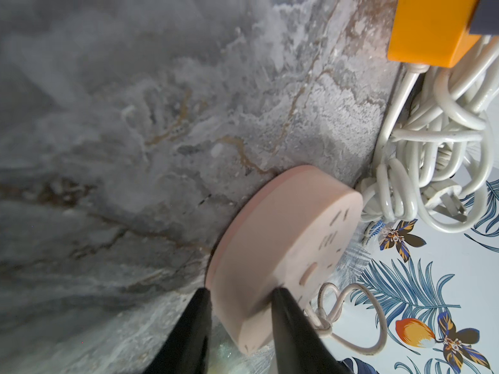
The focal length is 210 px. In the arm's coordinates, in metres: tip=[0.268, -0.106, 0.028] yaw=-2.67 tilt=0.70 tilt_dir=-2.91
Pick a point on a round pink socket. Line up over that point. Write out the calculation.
Round pink socket: at (284, 239)
Going straight down, the gripper lands at: (242, 302)
Gap right in the image ≈ 0.020 m
Gap up in the image ≈ 0.028 m
Image right, in the arm's axes = (cos(yaw), sin(yaw)) = (cos(-2.67), sin(-2.67)) = (-0.891, -0.454)
Image up, in the arm's axes = (-sin(yaw), cos(yaw)) = (0.454, -0.891)
Move = gap right * image right + gap up * image up = 0.020 * (-0.891, -0.454) + 0.028 * (0.454, -0.891) = (-0.005, -0.034) m
Goal = tip + move = (0.268, -0.106) + (-0.005, -0.034) = (0.263, -0.140) m
Length of the move = sqrt((-0.005)^2 + (-0.034)^2) = 0.034 m
Lined up to begin with (within 0.02 m)? 0.034 >= 0.02, so no
